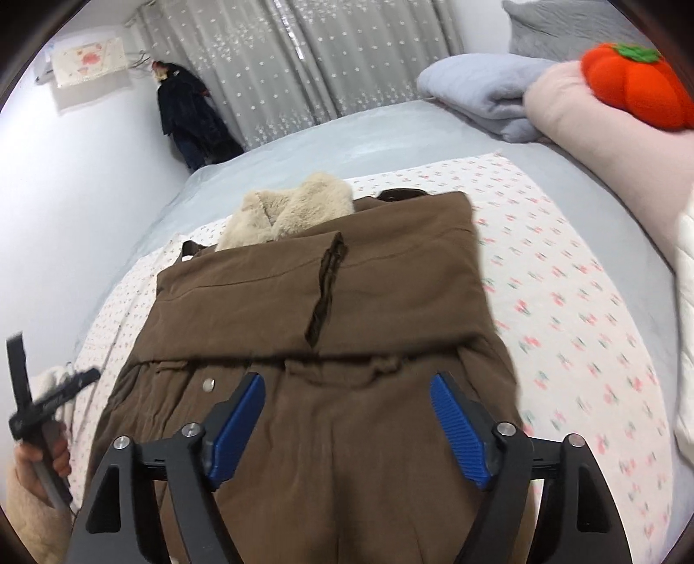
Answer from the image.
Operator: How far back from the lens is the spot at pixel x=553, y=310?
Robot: approximately 0.219 metres
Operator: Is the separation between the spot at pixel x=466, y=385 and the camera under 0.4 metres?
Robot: yes
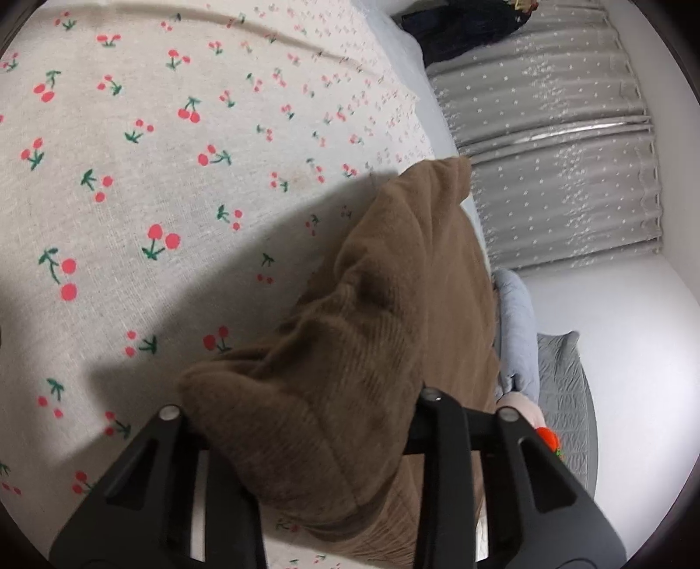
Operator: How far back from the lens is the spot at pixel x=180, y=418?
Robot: approximately 0.070 metres
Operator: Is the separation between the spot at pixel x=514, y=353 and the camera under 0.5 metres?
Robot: no
